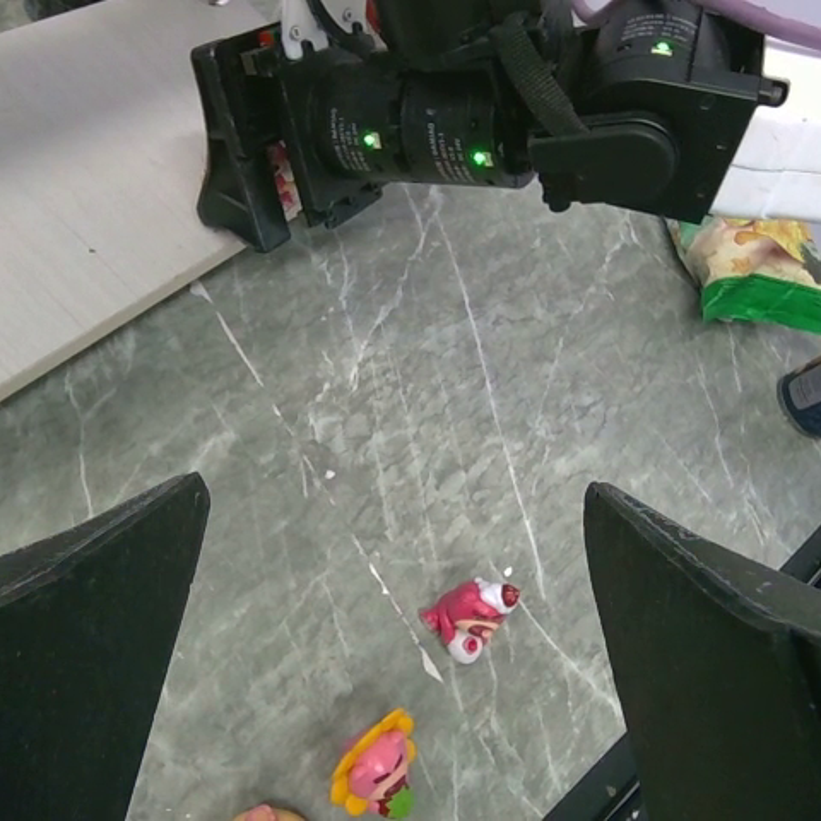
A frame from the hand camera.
- Please work out how wide the strawberry cake toy at pixel column 472, row 611 is. [cm] A rough figure will do. Write numbers in words.
- Three centimetres
- What's the depth to the strawberry cake toy at pixel column 472, row 611? [cm] A rough figure will do. Write numbers in words.
- Forty centimetres
